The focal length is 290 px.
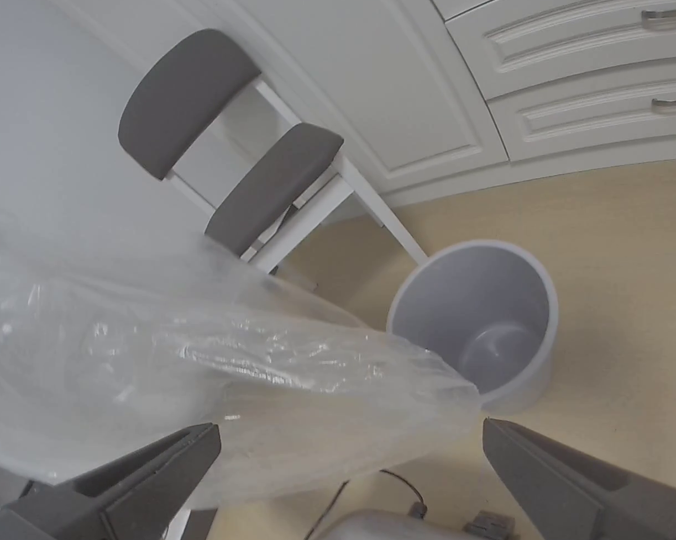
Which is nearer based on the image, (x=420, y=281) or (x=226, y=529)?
(x=420, y=281)

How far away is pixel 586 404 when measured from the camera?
336 millimetres

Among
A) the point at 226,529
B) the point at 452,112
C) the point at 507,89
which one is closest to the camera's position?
the point at 507,89

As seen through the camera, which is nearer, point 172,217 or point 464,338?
point 464,338

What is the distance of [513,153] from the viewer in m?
0.60

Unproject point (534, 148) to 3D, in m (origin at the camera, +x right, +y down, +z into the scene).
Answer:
(0.458, -0.290, 0.561)

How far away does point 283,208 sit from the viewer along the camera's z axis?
1.428 ft

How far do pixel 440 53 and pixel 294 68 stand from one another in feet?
1.12

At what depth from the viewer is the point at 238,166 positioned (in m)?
1.03

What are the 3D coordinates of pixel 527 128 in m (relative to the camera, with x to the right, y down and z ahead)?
(0.418, -0.321, 0.529)

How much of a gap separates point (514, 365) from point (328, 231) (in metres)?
0.89

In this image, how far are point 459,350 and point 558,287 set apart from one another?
0.24 metres

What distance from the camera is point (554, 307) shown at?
0.26 meters

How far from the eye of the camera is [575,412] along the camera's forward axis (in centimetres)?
34.2

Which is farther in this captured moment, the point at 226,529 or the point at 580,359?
the point at 226,529

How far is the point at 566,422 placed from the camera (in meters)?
0.34

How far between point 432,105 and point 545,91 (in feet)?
0.81

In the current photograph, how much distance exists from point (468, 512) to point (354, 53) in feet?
3.00

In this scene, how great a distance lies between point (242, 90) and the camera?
63.8 cm

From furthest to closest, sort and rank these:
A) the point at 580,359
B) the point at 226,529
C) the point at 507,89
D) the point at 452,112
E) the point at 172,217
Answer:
the point at 172,217 > the point at 226,529 > the point at 452,112 > the point at 507,89 > the point at 580,359

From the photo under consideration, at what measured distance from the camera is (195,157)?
3.176ft

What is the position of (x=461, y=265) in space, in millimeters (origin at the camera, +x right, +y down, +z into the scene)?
(188, -8, 413)

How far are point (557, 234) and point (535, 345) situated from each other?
10.62 inches
